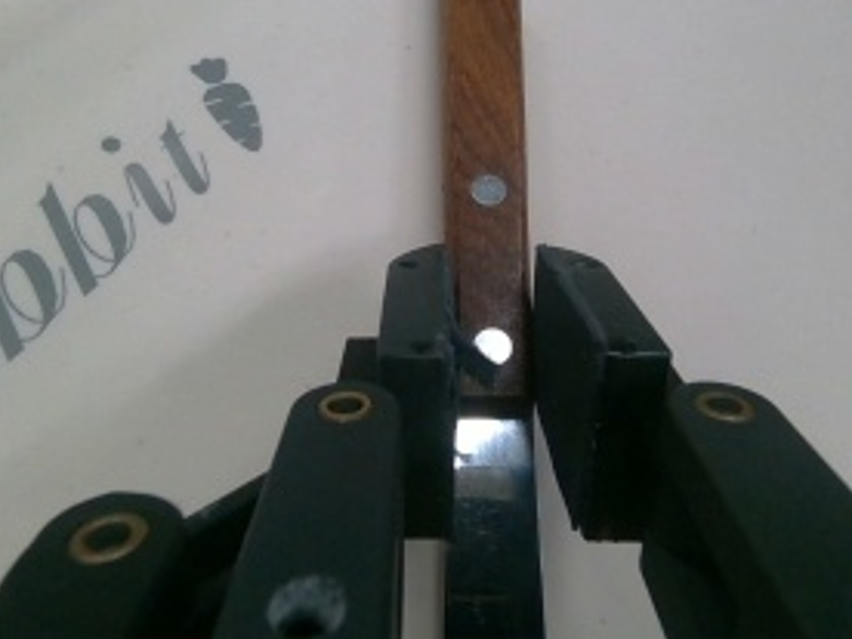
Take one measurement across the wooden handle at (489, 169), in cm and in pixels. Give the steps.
Real size ≈ 1.2 cm
Edges: (446, 171), (524, 168)
Size in pixels = √((524 - 446)² + (171 - 168)²) = 78 px
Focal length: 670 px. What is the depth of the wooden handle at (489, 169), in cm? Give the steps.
Depth = focal length · real size / size in pixels = 670 · 1.2 / 78 = 10.3 cm
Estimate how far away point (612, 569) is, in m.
0.11
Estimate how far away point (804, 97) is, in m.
0.17
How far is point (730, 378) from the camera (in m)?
0.13
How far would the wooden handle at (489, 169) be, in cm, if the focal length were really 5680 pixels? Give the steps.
Depth = focal length · real size / size in pixels = 5680 · 1.2 / 78 = 87.4 cm
